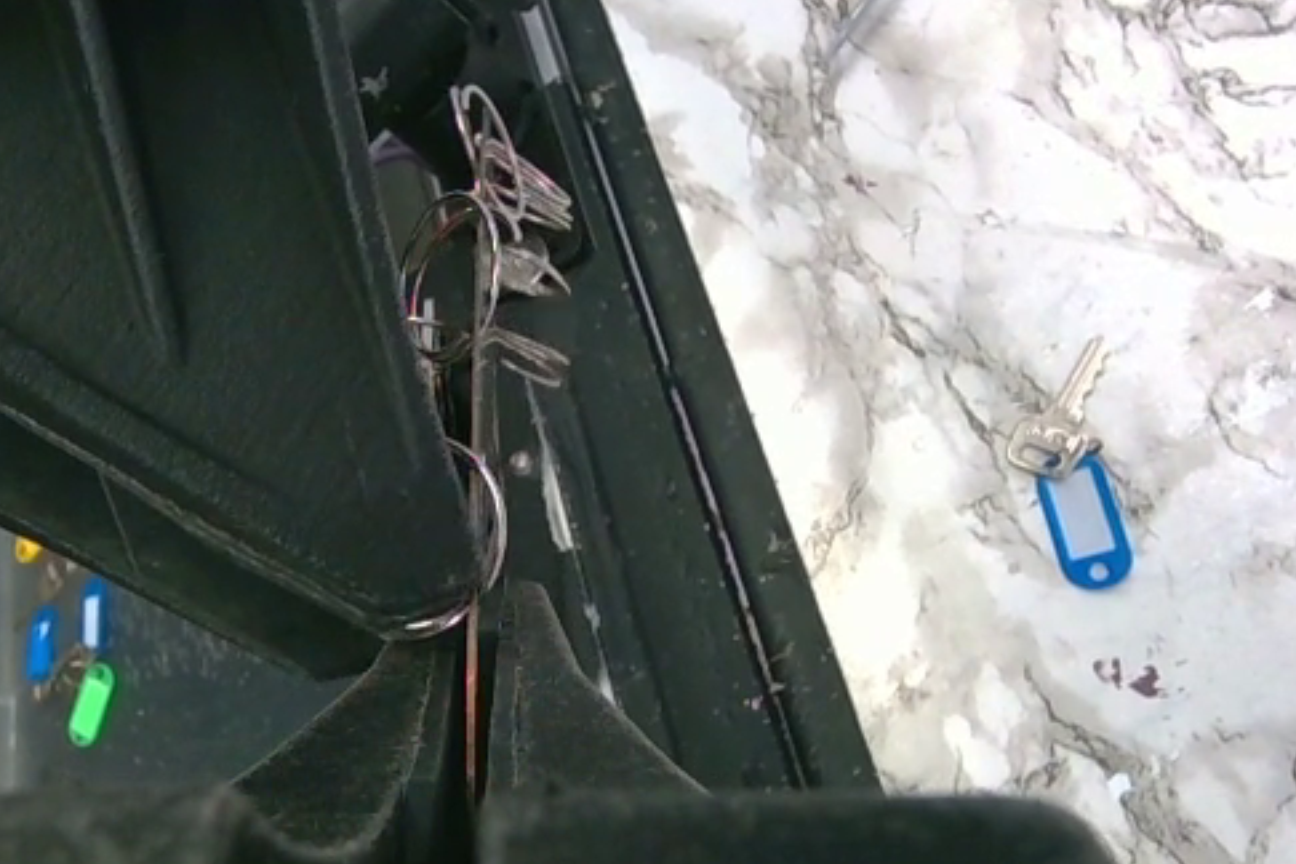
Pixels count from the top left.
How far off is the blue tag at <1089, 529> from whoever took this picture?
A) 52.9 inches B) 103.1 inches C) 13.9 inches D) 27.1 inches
C
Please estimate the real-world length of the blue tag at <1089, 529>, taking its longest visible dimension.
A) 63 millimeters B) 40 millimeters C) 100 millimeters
B
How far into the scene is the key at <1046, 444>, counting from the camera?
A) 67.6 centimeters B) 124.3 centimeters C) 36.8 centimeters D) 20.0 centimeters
C
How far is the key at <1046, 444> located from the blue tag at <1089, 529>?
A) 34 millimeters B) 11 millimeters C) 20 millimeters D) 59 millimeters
A
